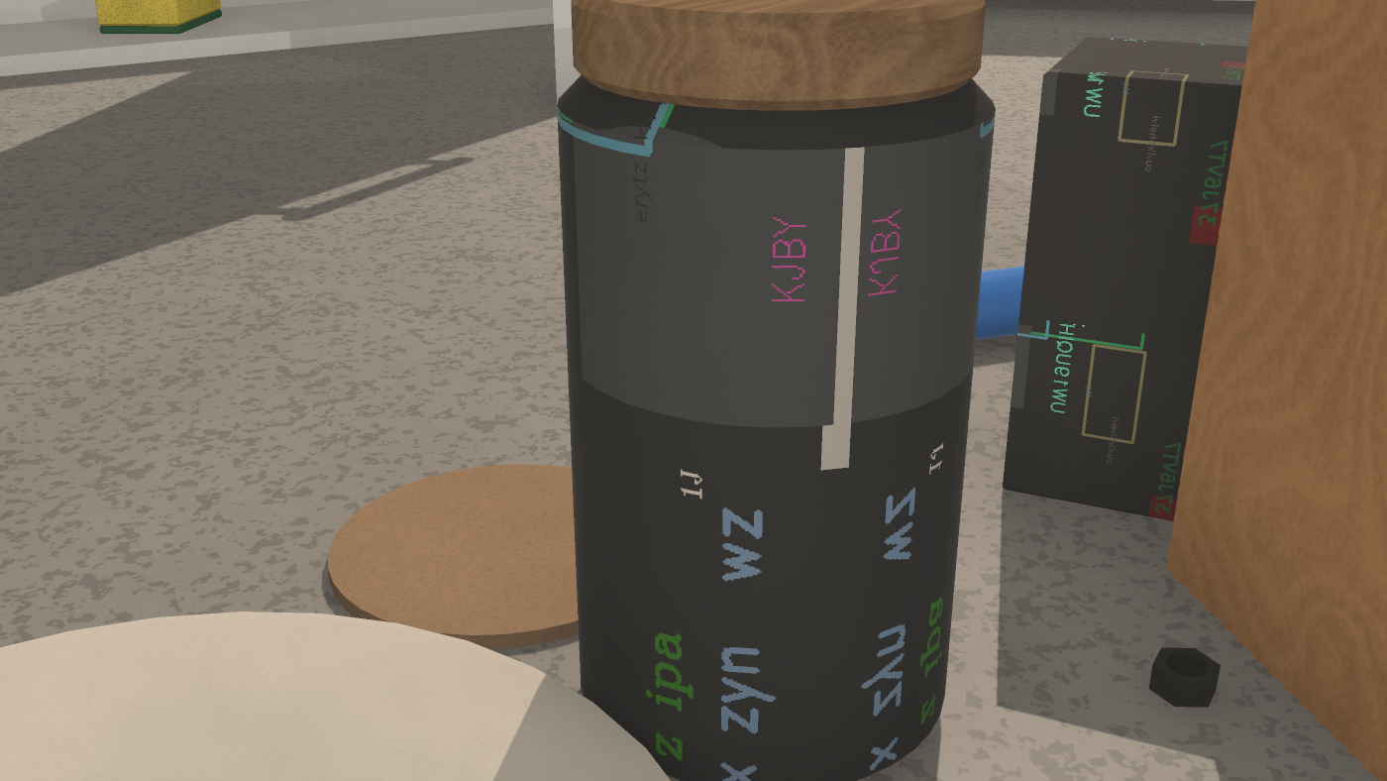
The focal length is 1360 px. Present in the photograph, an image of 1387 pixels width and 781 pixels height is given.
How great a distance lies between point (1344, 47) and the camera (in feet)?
0.872

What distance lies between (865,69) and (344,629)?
16.7 cm

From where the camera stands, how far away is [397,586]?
334 mm

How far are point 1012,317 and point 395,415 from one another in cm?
21.8

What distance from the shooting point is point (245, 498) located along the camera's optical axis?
385mm

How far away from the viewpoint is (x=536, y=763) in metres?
0.258

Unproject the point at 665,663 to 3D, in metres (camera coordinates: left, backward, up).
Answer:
(0.005, -0.256, -0.051)

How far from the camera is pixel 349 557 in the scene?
0.347 m

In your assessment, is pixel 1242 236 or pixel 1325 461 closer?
pixel 1325 461

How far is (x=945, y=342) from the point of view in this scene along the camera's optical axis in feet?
0.781

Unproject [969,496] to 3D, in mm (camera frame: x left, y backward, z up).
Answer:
(-78, -386, -30)

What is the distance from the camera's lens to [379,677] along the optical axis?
0.283m

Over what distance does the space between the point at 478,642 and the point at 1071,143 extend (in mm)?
193

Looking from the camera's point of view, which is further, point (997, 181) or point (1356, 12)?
point (997, 181)

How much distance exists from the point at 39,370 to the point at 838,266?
358 millimetres

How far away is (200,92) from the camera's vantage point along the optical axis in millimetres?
934

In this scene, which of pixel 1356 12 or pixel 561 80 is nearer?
pixel 1356 12
